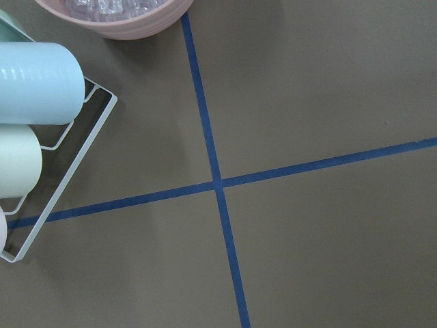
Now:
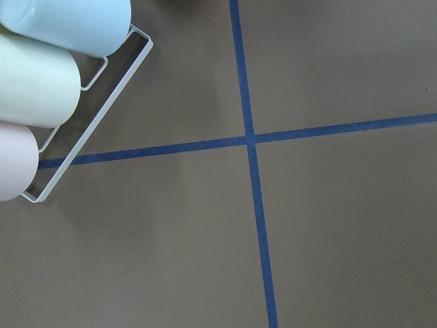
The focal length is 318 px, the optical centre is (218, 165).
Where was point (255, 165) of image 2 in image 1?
[224, 209]
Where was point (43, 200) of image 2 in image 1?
[21, 259]
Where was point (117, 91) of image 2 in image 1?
[86, 147]
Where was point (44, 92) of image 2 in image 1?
[4, 171]
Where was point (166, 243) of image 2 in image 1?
[143, 293]
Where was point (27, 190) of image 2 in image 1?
[6, 250]
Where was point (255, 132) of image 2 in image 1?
[222, 177]
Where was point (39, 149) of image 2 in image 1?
[13, 211]
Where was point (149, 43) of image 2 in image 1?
[113, 98]
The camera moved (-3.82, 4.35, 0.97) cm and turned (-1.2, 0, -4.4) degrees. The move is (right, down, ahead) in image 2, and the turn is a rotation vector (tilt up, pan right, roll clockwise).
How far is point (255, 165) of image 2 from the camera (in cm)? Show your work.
In image 1: (224, 209)
Lens distortion: small
Without the rotation = (224, 209) rotated by (1.2, 0, 4.4) degrees = (221, 203)
Shift in y = 203 − 165 = 38 px
Pixels from centre = 203 − 165 = 38 px
Depth = (focal length × move down − pixels from centre × move ahead) / shift = (318 × 4.35 − 38 × 0.97) / 38 = (1383.3 − 36.86) / 38 = 1346.44 / 38 = 35.4 cm
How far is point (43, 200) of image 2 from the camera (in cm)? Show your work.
In image 1: (21, 259)
Lens distortion: small
Without the rotation = (21, 259) rotated by (1.2, 0, 4.4) degrees = (16, 237)
Shift in y = 237 − 200 = 37 px
Pixels from centre = 237 − 165 = 72 px
Depth = (focal length × move down − pixels from centre × move ahead) / shift = (318 × 4.35 − 72 × 0.97) / 37 = (1383.3 − 69.84) / 37 = 1313.46 / 37 = 35.5 cm
